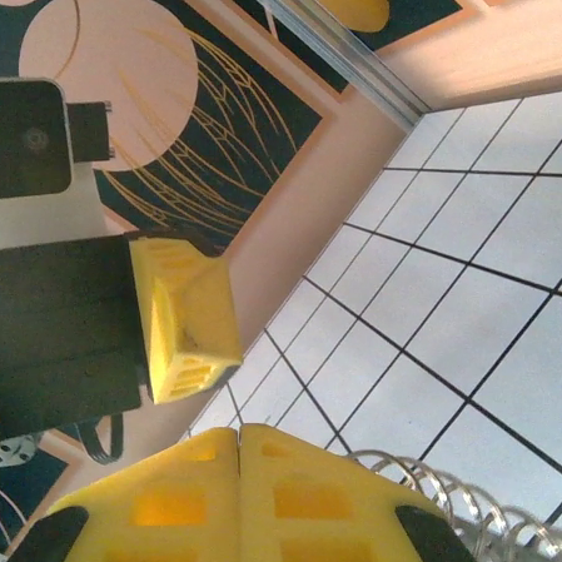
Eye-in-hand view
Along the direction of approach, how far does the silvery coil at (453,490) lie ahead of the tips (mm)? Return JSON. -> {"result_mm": 164}
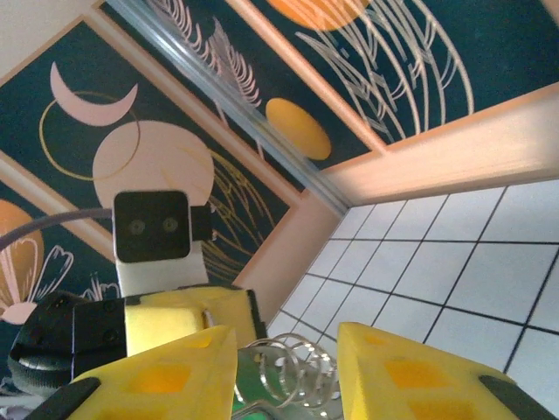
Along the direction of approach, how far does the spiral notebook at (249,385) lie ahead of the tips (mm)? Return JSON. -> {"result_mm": 15}
